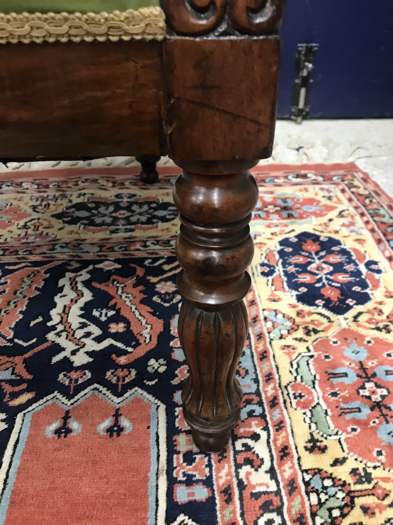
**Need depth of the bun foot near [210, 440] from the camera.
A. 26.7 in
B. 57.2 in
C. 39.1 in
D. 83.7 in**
A

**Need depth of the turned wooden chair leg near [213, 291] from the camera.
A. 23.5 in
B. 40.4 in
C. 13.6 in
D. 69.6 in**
A

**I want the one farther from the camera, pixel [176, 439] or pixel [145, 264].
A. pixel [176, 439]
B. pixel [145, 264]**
B

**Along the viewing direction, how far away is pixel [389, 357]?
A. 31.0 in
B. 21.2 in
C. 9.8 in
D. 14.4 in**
A

